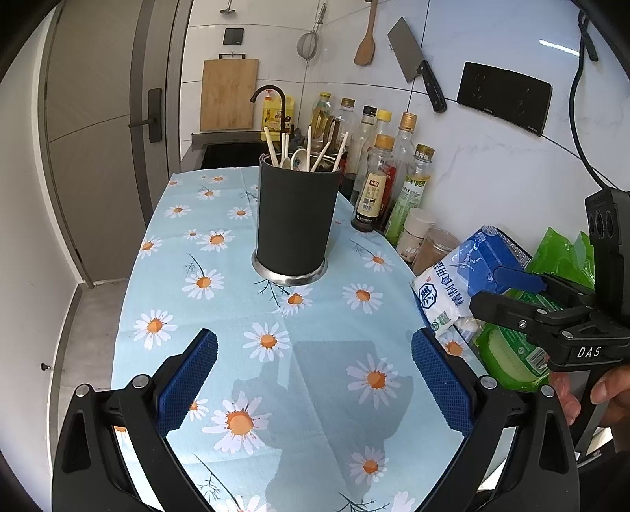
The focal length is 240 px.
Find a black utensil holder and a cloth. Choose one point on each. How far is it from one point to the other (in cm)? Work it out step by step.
Black utensil holder: pixel (296, 203), depth: about 27.9 cm
Cloth: pixel (315, 411), depth: about 21.5 cm
Difference in the image plane: about 22.2 cm
Depth difference = 27.9 - 21.5 = 6.4 cm
Total distance = sqrt(difference in the image plane^2 + depth difference^2) = sqrt(22.2^2 + 6.4^2) = 23.1 cm
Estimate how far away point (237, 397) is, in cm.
21.2
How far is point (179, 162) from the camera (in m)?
1.022
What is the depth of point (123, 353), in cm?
21.0
